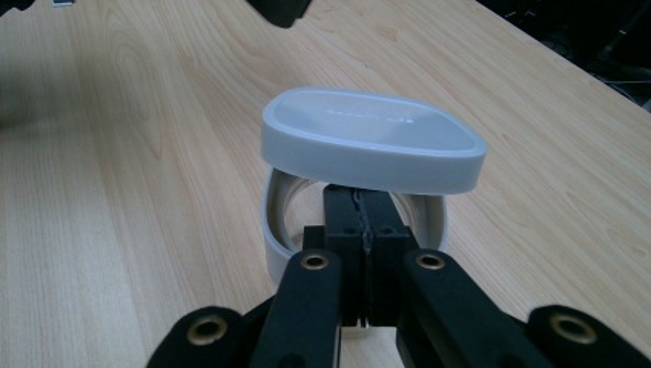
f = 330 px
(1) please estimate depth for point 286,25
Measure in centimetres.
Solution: 17.1
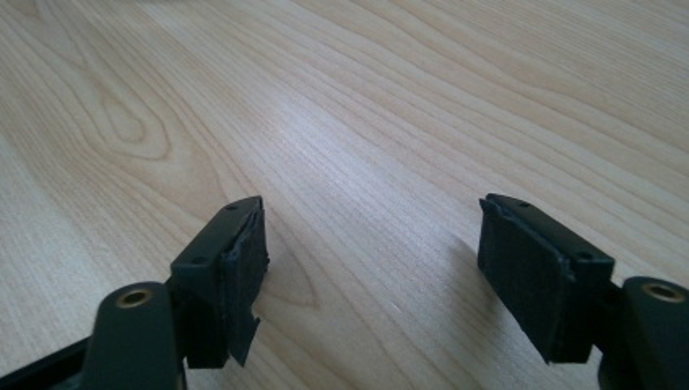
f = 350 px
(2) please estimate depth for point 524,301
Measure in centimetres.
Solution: 7.4
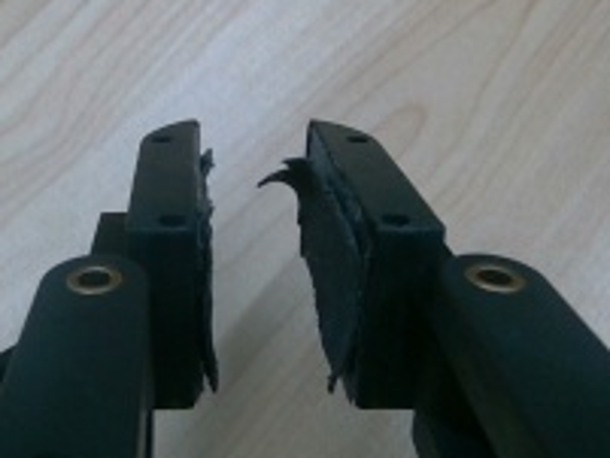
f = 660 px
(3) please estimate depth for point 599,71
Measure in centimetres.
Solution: 15.7
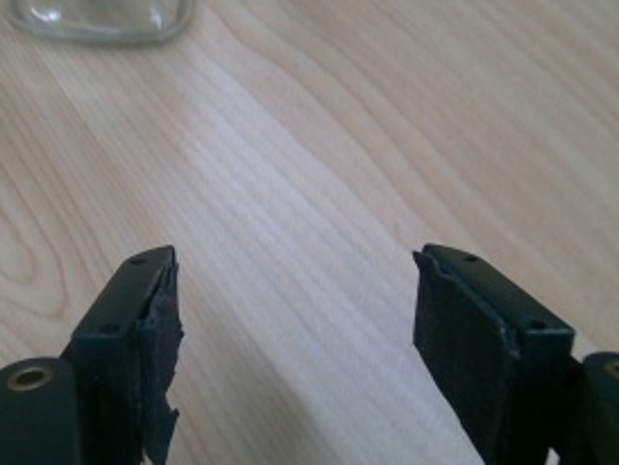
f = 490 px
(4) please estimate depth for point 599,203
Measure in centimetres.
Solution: 20.0
